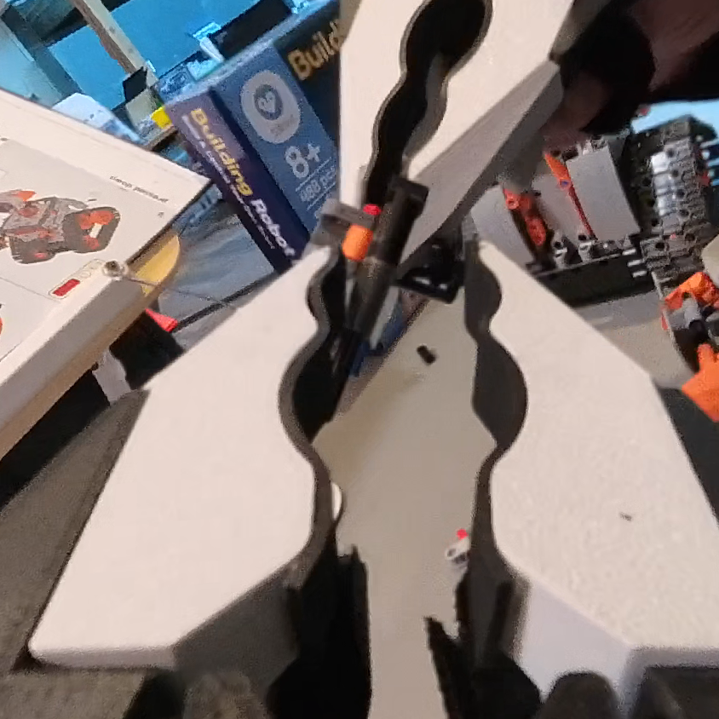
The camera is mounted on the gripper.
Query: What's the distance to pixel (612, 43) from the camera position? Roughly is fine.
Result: 18 cm.
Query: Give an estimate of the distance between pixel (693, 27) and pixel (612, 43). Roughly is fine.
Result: 7 cm.
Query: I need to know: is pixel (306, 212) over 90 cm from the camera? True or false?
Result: False.
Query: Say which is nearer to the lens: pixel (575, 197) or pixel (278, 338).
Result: Pixel (278, 338).
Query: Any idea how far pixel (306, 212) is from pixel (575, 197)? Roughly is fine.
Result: 18 cm.
